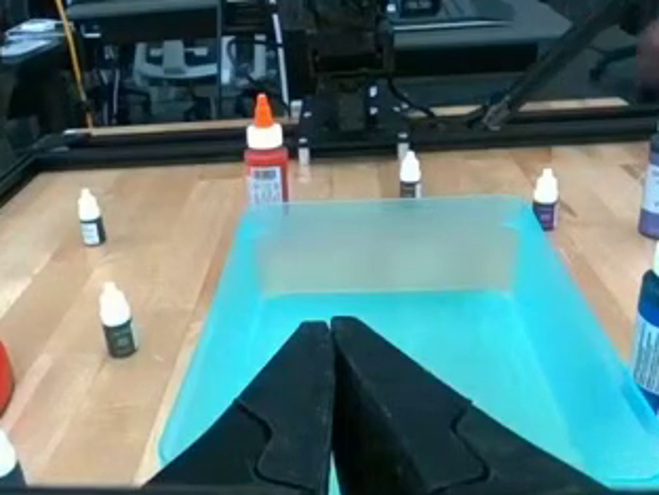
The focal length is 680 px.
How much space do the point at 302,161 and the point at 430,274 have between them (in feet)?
0.995

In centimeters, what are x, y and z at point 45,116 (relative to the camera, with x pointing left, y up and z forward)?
(97.1, 44.5, 223.4)

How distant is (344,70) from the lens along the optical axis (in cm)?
73.0

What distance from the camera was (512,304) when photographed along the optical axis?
463mm

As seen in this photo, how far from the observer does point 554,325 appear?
0.381 metres

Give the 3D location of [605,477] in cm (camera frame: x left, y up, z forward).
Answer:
(-11.8, -9.9, 30.8)

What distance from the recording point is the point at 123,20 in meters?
1.046

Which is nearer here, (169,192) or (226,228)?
(226,228)

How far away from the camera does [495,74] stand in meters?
1.051

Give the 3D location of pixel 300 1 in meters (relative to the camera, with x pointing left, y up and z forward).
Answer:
(0.025, 0.201, 0.549)

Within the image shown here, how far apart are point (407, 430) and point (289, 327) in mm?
382

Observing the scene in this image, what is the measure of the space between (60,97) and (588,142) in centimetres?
189.8

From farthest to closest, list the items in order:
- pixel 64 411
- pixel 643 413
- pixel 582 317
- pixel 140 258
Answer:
pixel 140 258
pixel 64 411
pixel 582 317
pixel 643 413

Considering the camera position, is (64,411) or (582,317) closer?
(582,317)

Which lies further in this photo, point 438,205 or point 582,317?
point 438,205

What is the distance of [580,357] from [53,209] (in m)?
0.515

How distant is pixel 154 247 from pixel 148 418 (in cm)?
22.1

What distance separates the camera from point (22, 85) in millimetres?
2172

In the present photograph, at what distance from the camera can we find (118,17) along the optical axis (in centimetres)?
104.7

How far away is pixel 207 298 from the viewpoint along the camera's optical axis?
48.9 centimetres

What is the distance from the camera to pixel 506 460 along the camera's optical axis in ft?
0.209

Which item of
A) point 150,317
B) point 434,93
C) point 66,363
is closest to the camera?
point 66,363

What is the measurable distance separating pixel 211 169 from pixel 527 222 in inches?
15.84
